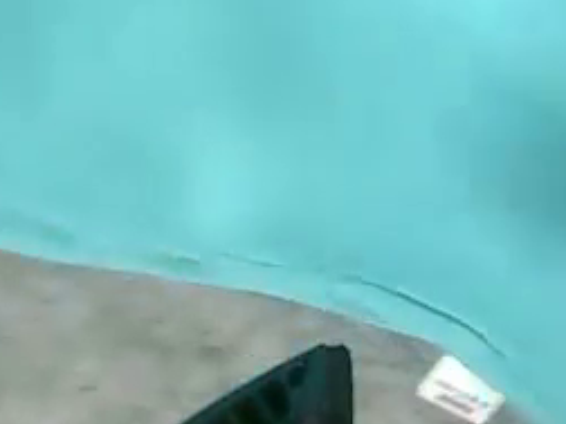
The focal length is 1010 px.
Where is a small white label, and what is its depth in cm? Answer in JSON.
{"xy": [457, 395], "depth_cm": 19.6}
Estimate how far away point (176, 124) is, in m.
0.171
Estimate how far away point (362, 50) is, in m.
0.167
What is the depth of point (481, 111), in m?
0.172
